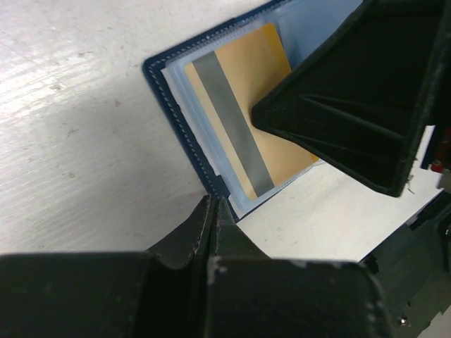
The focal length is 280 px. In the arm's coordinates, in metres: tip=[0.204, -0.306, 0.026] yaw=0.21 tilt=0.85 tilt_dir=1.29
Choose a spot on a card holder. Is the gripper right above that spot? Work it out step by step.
Card holder: pixel (237, 172)
Going straight down, the gripper lands at: (205, 198)
Error right in the image ≈ 0.017 m
Error up in the image ≈ 0.015 m
Image right, in the arm's axes = (cos(yaw), sin(yaw)) = (cos(0.21), sin(0.21)) = (0.978, 0.208)
Image up, in the arm's axes = (-sin(yaw), cos(yaw)) = (-0.208, 0.978)
Move = error right * image right + error up * image up = 0.017 * (0.978, 0.208) + 0.015 * (-0.208, 0.978) = (0.014, 0.018) m
Goal = tip + move = (0.204, -0.306) + (0.014, 0.018) = (0.218, -0.288) m
Distance to move = sqrt(0.014^2 + 0.018^2) = 0.023 m
Lined up (within 0.02 m)? 0.023 >= 0.02, so no
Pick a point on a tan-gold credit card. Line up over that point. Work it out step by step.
Tan-gold credit card: pixel (230, 77)
Going straight down, the gripper lands at: (205, 198)
Error right in the image ≈ 0.010 m
Error up in the image ≈ 0.066 m
Image right, in the arm's axes = (cos(yaw), sin(yaw)) = (cos(0.21), sin(0.21)) = (0.978, 0.208)
Image up, in the arm's axes = (-sin(yaw), cos(yaw)) = (-0.208, 0.978)
Move = error right * image right + error up * image up = 0.010 * (0.978, 0.208) + 0.066 * (-0.208, 0.978) = (-0.004, 0.067) m
Goal = tip + move = (0.204, -0.306) + (-0.004, 0.067) = (0.200, -0.239) m
Distance to move = sqrt((-0.004)^2 + 0.067^2) = 0.067 m
Lined up before the move (within 0.02 m)? 0.067 >= 0.02, so no
